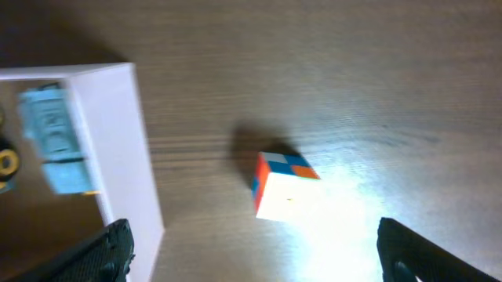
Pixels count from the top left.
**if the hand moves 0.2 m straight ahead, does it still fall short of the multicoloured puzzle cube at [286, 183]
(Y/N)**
N

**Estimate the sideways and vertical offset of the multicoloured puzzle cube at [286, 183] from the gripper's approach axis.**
0.033 m to the right, then 0.059 m down

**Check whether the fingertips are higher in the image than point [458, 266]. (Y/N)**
Y

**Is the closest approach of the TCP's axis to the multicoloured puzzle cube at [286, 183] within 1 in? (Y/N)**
N

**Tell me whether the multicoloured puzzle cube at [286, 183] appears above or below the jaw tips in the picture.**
above

